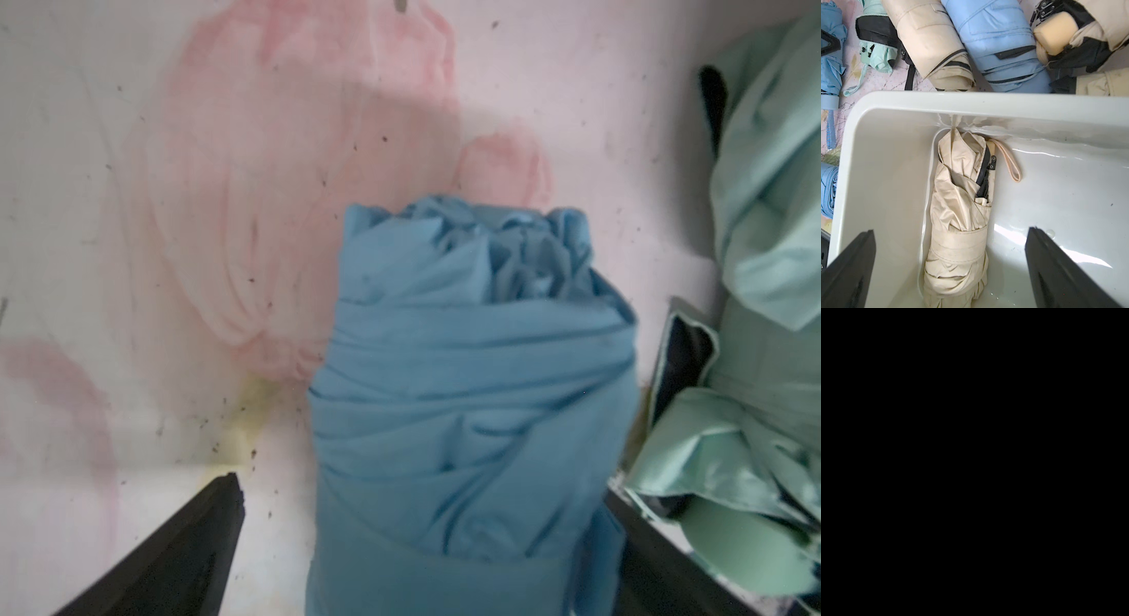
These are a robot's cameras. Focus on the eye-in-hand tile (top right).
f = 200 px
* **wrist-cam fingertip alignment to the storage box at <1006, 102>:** 28 millimetres to the right, 52 millimetres up
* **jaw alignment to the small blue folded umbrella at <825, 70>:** 209 millimetres to the left, 12 millimetres up
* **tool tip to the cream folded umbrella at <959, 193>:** 105 millimetres
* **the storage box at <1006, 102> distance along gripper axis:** 32 millimetres
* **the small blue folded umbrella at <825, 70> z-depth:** 340 millimetres
